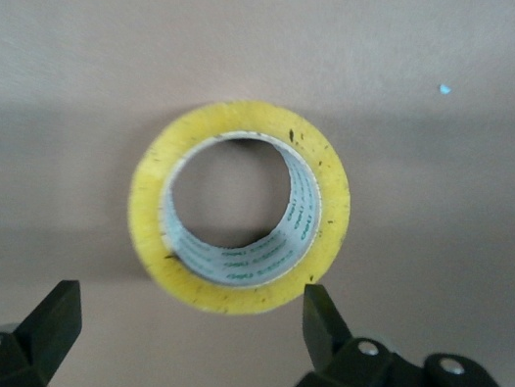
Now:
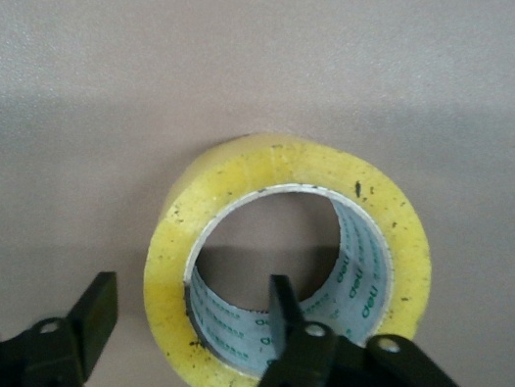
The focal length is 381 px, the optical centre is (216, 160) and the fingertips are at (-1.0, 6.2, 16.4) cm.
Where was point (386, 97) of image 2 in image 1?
[324, 70]
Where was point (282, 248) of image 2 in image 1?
[245, 196]
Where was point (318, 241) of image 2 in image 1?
[273, 189]
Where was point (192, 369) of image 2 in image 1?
[167, 278]
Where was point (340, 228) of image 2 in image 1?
[290, 177]
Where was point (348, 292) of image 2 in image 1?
[293, 225]
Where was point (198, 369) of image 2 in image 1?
[171, 278]
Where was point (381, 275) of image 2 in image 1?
[313, 205]
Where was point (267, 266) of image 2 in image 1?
[233, 210]
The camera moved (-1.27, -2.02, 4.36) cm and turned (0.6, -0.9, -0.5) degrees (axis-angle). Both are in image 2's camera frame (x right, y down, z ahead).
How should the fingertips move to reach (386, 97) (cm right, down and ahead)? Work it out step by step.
Same point in image 1: (324, 70)
Lens distortion: small
Corrected for the turn = (324, 70) rotated by (-0.6, 0.9, 0.5) degrees = (331, 75)
Disparity in x = 331 - 386 = -55 px
Pixels from centre = 331 - 216 = 115 px
Depth = (focal length × move right - pixels from centre × move ahead) / disparity = (381 × (-1.27) - 115 × 4.36) / (-55) = (-483.87 - 501.4) / (-55) = -985.27 / (-55) = 17.9 cm
Right of the camera = (x - centre x) × depth / focal length = (386 - 216) × 17.9 / 381 = 8.0 cm
Down from the camera = (y - centre y) × depth / focal length = (97 - 160) × 17.9 / 381 = -3.0 cm
From the fingertips = (right, down, depth) - fingertips = (8.0, -3.0, 17.9) - (-1.0, 6.2, 16.4) = (9.0, -9.2, 1.5) cm
Between the fingers? no
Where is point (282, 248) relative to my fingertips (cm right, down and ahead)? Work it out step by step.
Same point in image 1: (245, 196)
Lens distortion: small
Corrected for the turn = (245, 196) rotated by (-0.6, 0.9, 0.5) degrees = (251, 200)
Disparity in y = 200 - 248 = -48 px
Pixels from centre = 200 - 160 = 40 px
Depth = (focal length × move down - pixels from centre × move ahead) / disparity = (381 × (-2.02) - 40 × 4.36) / (-48) = (-769.62 - 174.4) / (-48) = -944.02 / (-48) = 19.7 cm
Right of the camera = (x - centre x) × depth / focal length = (282 - 216) × 19.7 / 381 = 3.4 cm
Down from the camera = (y - centre y) × depth / focal length = (248 - 160) × 19.7 / 381 = 4.6 cm
From the fingertips = (right, down, depth) - fingertips = (3.4, 4.6, 19.7) - (-1.0, 6.2, 16.4) = (4.4, -1.6, 3.3) cm
Between the fingers? no
